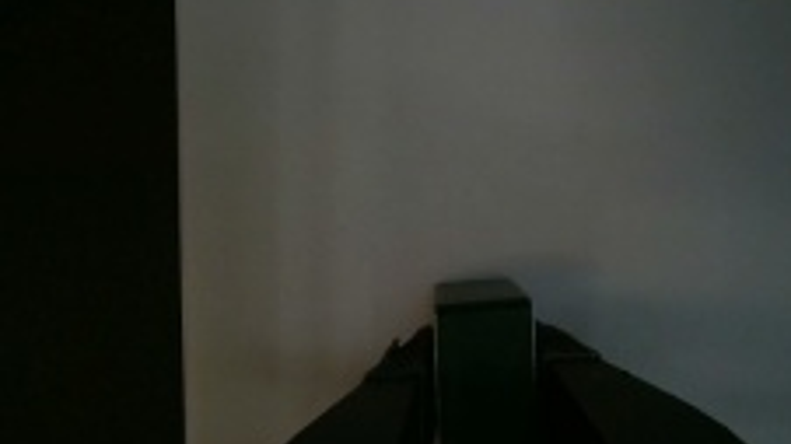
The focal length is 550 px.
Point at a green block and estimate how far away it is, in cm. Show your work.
Location: (484, 330)
Endpoints: (438, 401), (532, 398)
Apparent size = sqrt((532 - 438)^2 + (401 - 398)^2) = 94 px
True size ≈ 2.1 cm
Distance from the camera = focal length * true size / apparent size = 550 * 2.1 / 94 = 12.3 cm
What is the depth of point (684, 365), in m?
0.160
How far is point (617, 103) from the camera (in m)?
0.151
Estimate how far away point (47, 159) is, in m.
0.150
